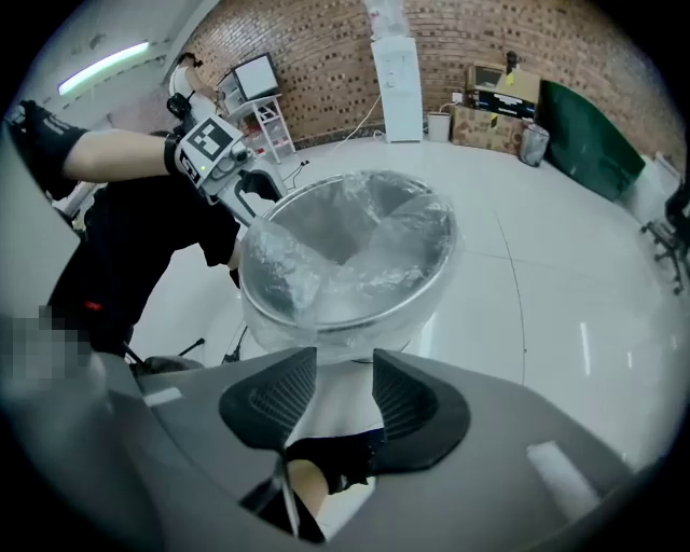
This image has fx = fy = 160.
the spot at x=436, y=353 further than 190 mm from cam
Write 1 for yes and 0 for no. 1
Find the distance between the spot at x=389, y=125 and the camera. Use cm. 102.6 cm
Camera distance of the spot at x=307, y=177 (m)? 1.058 m
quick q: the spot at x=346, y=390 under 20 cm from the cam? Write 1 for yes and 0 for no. 0
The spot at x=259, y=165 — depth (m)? 0.231 m
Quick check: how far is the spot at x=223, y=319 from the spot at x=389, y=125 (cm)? 165.6 cm
